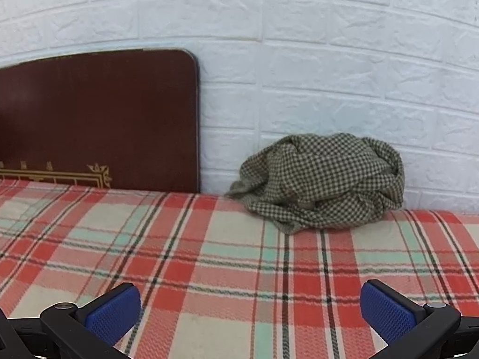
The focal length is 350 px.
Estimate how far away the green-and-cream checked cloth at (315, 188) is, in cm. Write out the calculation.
Real span ≈ 13.2 cm
Endpoints: (310, 134), (319, 229)
Apparent span = √((319 - 310)² + (229 - 134)²) = 95 px
Distance = focal length × real span / apparent span = 350 × 13.2 / 95 = 48.6 cm
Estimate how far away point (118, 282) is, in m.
0.387
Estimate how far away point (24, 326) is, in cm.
8.3
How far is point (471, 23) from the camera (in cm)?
43.3
